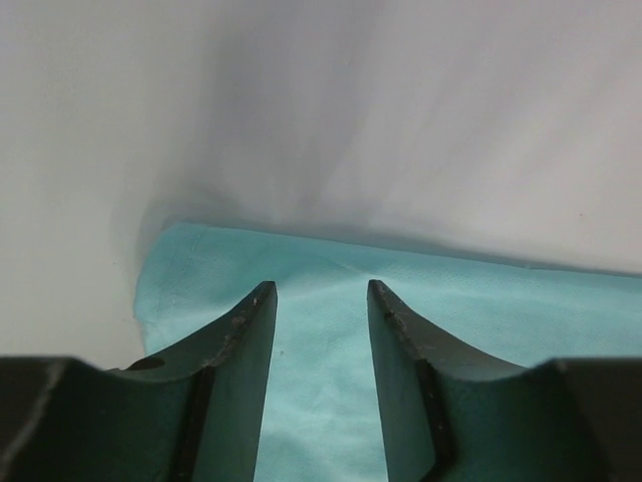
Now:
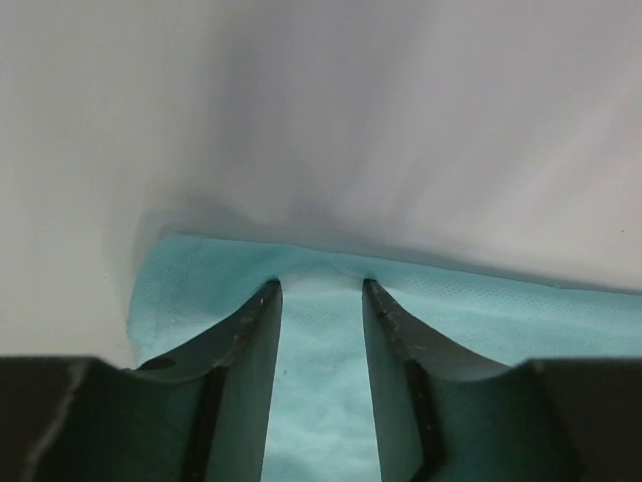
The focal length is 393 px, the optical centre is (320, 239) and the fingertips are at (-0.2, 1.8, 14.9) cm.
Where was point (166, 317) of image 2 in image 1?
[168, 298]
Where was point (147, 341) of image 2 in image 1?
[151, 320]
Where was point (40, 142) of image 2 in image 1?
[52, 136]
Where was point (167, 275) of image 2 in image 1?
[172, 260]
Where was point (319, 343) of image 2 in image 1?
[313, 324]
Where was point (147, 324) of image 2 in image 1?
[151, 303]
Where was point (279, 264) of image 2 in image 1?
[277, 250]
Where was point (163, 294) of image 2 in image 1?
[167, 276]
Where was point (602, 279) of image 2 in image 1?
[566, 259]
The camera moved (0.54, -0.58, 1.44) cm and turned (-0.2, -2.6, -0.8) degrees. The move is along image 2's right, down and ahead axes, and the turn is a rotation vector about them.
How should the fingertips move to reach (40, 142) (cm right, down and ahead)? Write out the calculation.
Same point in image 1: (52, 136)
Lens distortion: small
With the camera's turn undone = (52, 136) rotated by (0.2, 2.6, 0.8) degrees = (79, 134)
Parallax in x = 79 − 40 = 39 px
Pixels from centre = 79 − 320 = -241 px
Depth = (focal length × move right − pixels from centre × move ahead) ÷ parallax = (393 × 0.54 − (-241) × 1.44) ÷ 39 = (212.22 − (-347.04)) ÷ 39 = 559.26 ÷ 39 = 14.3 cm
Right of the camera = (x − centre x) × depth ÷ focal length = (40 − 320) × 14.3 ÷ 393 = -10.2 cm
Down from the camera = (y − centre y) × depth ÷ focal length = (142 − 239) × 14.3 ÷ 393 = -3.5 cm
From the fingertips = (right, down, depth) − fingertips = (-10.2, -3.5, 14.3) − (-0.2, 1.8, 14.9) = (-10.0, -5.3, -0.6) cm
Between the fingers? no
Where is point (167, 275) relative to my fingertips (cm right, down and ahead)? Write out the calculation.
Same point in image 1: (172, 260)
Lens distortion: small
With the camera's turn undone = (172, 260) rotated by (0.2, 2.6, 0.8) degrees = (192, 256)
Parallax in x = 192 − 167 = 25 px
Pixels from centre = 192 − 320 = -128 px
Depth = (focal length × move right − pixels from centre × move ahead) ÷ parallax = (393 × 0.54 − (-128) × 1.44) ÷ 25 = (212.22 − (-184.32)) ÷ 25 = 396.54 ÷ 25 = 15.9 cm
Right of the camera = (x − centre x) × depth ÷ focal length = (167 − 320) × 15.9 ÷ 393 = -6.2 cm
Down from the camera = (y − centre y) × depth ÷ focal length = (275 − 239) × 15.9 ÷ 393 = 1.5 cm
From the fingertips = (right, down, depth) − fingertips = (-6.2, 1.5, 15.9) − (-0.2, 1.8, 14.9) = (-6.0, -0.3, 1.0) cm
Between the fingers? no
